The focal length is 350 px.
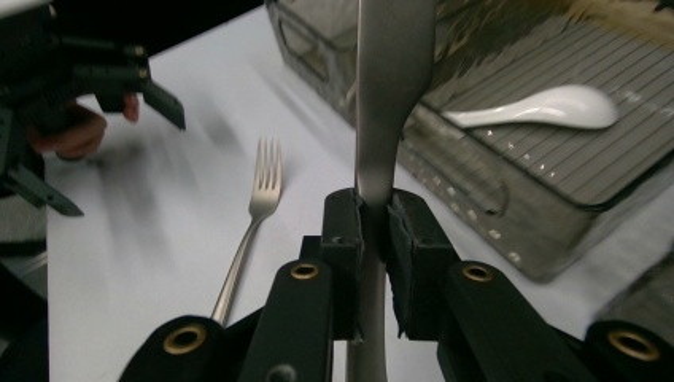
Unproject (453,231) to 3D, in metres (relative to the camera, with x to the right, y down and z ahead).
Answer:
(0.074, 0.026, 0.219)

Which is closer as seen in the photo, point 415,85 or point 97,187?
point 415,85

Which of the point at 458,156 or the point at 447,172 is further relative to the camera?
the point at 447,172

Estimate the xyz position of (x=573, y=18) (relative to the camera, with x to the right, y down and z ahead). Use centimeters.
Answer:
(22.4, -16.3, 32.5)

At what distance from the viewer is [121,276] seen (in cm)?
25.5

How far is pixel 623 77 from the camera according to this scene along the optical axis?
269mm

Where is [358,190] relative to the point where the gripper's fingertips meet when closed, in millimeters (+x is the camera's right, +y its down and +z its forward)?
(-3, -7, -22)

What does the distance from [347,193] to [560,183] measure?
0.193 metres

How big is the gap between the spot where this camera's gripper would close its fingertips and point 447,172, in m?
0.112

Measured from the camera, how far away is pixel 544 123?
257 mm

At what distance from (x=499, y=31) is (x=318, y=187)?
8.01 inches

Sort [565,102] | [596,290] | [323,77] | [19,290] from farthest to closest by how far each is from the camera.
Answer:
[19,290], [323,77], [565,102], [596,290]

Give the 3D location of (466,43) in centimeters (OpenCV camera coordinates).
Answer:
(10.4, -11.8, 27.6)

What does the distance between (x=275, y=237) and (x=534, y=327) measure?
0.208 m

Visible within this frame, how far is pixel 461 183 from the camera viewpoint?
199mm

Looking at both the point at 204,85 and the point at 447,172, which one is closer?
the point at 447,172

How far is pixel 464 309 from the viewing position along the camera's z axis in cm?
5.9

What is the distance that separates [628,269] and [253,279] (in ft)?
0.713

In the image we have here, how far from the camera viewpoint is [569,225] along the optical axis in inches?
5.64

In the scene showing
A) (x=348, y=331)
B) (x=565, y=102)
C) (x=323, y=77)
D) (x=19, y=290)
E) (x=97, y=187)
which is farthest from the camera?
(x=19, y=290)

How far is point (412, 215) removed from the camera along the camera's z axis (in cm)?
8.2

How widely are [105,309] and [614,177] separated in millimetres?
352

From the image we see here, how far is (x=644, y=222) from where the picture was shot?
0.198m

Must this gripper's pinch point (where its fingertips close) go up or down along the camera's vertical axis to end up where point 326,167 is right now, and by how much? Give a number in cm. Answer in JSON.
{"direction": "up", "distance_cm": 2.5}

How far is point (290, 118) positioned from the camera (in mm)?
323

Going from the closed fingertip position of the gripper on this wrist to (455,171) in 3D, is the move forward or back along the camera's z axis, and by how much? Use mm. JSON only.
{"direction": "forward", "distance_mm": 85}

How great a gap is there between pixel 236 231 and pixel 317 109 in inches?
5.42
